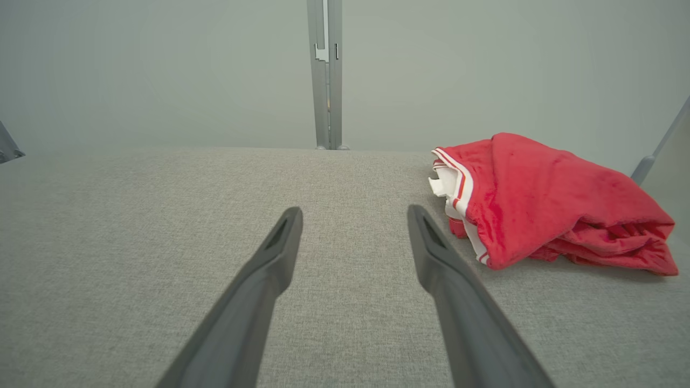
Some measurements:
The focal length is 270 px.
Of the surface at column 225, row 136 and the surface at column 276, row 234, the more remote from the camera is the surface at column 225, row 136.
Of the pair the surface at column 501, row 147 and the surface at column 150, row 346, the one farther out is the surface at column 501, row 147.
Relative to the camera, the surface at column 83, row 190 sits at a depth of 33.6cm.
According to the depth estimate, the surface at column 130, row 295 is 20.9cm from the camera.
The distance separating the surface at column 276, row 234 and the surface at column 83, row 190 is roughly 40.4cm.
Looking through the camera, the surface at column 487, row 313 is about 6.4cm away.
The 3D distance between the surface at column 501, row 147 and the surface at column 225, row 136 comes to 71.4cm.
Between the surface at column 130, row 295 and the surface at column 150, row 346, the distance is 5.4cm.
